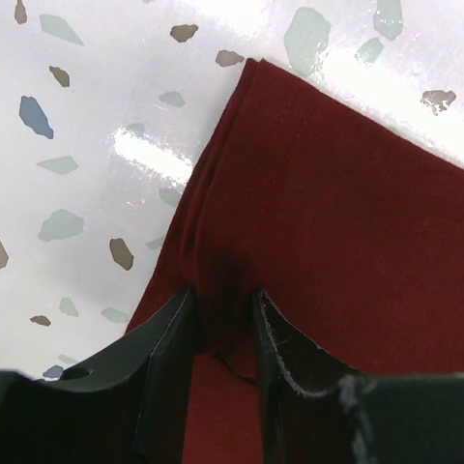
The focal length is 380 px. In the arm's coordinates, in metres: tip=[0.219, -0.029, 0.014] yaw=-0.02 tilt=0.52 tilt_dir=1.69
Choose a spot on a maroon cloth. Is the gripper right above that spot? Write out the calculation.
Maroon cloth: pixel (406, 263)
Where the gripper would land: (223, 295)
Error right in the image ≈ 0.070 m
Error up in the image ≈ 0.016 m
Image right, in the arm's axes = (cos(yaw), sin(yaw)) = (cos(-0.02), sin(-0.02)) = (1.000, -0.020)
Image up, in the arm's axes = (-sin(yaw), cos(yaw)) = (0.020, 1.000)
Move = error right × image right + error up × image up = 0.070 × (1.000, -0.020) + 0.016 × (0.020, 1.000) = (0.070, 0.015) m
Goal = tip + move = (0.219, -0.029) + (0.070, 0.015) = (0.289, -0.014) m
Distance to move = √(0.070² + 0.015²) = 0.072 m
Lined up (within 0.02 m)? 0.072 ≥ 0.02, so no
